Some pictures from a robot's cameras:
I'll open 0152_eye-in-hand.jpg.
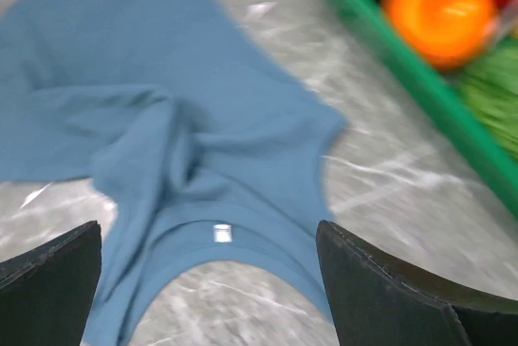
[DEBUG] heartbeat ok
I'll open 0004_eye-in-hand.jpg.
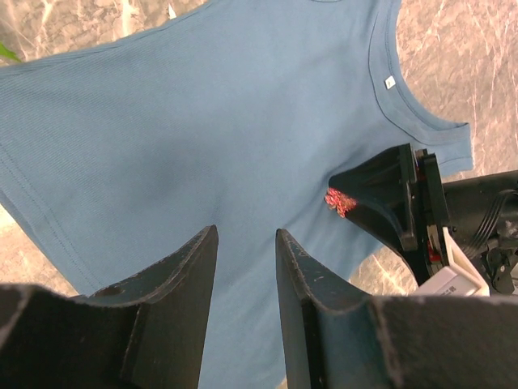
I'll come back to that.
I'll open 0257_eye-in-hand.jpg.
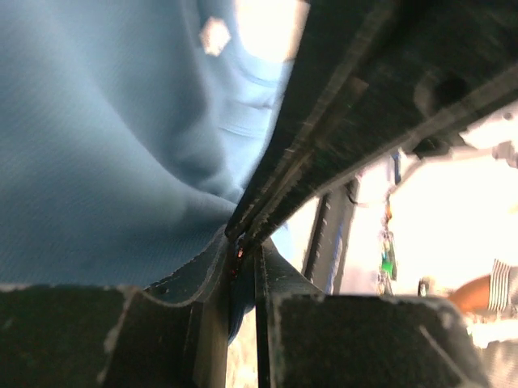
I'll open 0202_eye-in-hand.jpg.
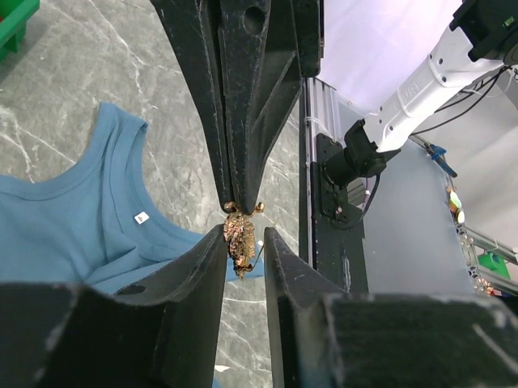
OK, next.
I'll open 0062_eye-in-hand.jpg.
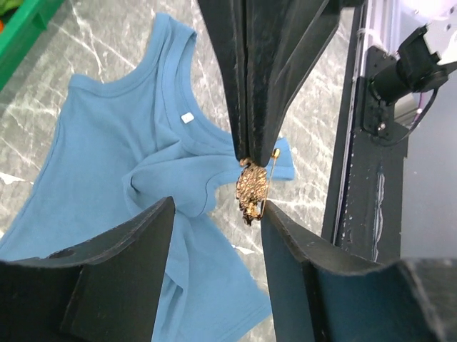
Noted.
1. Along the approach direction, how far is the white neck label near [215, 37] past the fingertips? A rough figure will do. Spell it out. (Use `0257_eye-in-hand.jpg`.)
Four inches
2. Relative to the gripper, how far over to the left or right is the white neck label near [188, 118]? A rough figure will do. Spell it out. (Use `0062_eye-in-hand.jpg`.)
Left two inches
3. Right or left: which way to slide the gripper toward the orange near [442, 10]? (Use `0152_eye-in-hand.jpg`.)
Right
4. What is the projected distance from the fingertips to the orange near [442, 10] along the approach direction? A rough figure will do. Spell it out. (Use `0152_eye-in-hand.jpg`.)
Nine inches
